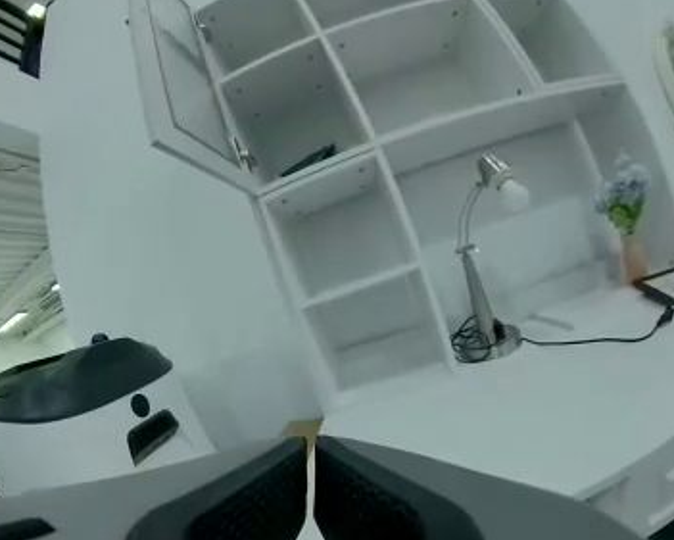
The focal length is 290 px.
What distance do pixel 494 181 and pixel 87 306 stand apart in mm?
1459

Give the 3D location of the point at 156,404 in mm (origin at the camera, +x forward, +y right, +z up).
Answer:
(554, -419, -310)

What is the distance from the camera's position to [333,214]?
801 millimetres

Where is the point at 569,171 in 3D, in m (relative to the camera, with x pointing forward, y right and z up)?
(0.732, 0.692, 0.301)

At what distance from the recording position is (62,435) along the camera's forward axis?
336 mm

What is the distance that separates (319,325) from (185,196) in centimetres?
64.1

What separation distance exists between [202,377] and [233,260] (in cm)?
42.5

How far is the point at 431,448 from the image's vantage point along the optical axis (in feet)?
1.172

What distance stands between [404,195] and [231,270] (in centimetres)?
56.5

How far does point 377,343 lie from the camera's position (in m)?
0.779

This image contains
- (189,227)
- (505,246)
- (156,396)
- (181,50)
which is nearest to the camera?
(181,50)

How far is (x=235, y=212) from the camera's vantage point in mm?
873

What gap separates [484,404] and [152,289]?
104.6 cm

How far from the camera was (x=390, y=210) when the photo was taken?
2.289 ft

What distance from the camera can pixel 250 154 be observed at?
25.11 inches

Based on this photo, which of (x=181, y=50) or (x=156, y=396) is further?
(x=156, y=396)

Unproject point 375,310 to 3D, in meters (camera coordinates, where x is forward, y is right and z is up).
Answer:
(0.791, 0.107, -0.111)

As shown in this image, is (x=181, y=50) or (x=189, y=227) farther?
(x=189, y=227)

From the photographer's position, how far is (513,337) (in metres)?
0.593

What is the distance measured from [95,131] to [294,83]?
984 millimetres

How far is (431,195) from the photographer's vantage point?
78.5 cm

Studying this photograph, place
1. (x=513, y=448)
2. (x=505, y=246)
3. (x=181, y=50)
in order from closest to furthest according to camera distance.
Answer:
(x=513, y=448)
(x=181, y=50)
(x=505, y=246)
